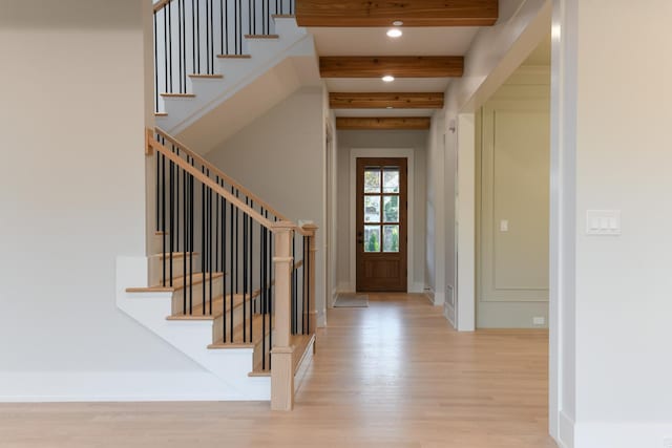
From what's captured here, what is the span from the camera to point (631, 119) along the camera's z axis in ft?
7.90

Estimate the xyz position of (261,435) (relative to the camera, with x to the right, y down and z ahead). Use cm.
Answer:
(-39, 111, 270)

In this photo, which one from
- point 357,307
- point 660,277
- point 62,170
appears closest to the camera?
point 660,277

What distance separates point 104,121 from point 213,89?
64.4 inches

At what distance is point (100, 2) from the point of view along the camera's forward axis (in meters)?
3.19

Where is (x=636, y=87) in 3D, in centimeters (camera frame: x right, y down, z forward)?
(140, -64, 241)

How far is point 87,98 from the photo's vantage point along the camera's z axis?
3207 mm

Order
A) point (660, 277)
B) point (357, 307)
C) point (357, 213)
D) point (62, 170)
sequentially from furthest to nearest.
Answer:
point (357, 213)
point (357, 307)
point (62, 170)
point (660, 277)

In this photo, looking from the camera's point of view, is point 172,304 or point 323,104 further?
point 323,104

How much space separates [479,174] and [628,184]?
310 centimetres

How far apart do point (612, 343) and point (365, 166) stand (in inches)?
265

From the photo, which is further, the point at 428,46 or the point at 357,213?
the point at 357,213

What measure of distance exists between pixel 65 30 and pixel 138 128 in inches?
29.4

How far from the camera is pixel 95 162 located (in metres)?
3.22

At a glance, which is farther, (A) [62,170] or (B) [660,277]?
(A) [62,170]

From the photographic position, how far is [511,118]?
5438 millimetres

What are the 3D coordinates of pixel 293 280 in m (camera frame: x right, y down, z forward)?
(-0.42, 0.57, 5.14)

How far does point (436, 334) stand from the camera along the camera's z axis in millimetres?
5312

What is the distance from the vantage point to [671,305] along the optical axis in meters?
2.40

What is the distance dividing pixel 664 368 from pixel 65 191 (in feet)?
11.2

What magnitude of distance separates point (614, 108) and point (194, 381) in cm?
279

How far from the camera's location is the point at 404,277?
29.1ft

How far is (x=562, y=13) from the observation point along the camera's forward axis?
8.31ft
